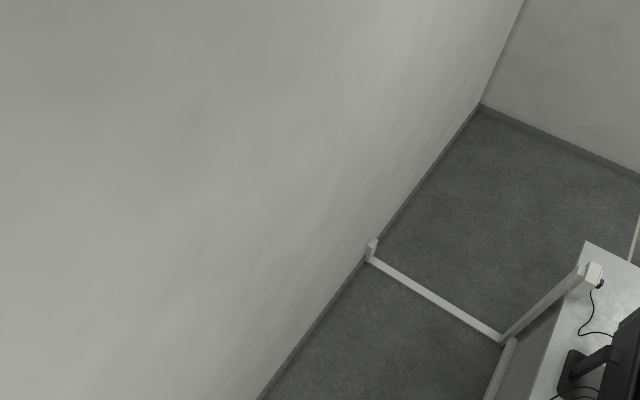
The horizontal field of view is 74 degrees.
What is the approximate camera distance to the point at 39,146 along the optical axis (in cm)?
50.8

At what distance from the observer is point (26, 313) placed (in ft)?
2.03

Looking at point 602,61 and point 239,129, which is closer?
point 239,129

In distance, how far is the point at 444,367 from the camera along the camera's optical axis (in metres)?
2.43

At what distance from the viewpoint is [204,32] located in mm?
638

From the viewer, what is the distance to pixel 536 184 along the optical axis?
3361 mm

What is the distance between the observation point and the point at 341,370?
238.6 centimetres

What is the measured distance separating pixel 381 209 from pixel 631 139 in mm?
2250

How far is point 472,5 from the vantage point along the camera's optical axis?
1909 mm

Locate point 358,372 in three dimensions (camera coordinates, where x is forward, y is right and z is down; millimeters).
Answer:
(2385, 217, 971)

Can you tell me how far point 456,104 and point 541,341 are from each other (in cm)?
159.1

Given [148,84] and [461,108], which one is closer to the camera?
[148,84]

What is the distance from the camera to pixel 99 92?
539 mm

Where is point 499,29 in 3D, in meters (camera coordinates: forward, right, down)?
(2.831, 1.200, -1.140)

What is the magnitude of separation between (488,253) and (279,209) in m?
2.17

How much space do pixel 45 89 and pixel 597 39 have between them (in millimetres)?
3527

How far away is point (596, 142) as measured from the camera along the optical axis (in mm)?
3446

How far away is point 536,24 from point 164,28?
3336 mm

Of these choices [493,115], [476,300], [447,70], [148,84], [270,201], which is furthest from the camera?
[493,115]

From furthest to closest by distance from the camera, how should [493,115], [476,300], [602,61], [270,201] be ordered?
[493,115]
[602,61]
[476,300]
[270,201]

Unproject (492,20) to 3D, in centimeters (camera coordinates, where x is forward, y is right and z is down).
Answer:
(247.4, 100.7, -104.8)

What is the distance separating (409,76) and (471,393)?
1779mm

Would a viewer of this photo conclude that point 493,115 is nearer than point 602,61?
No
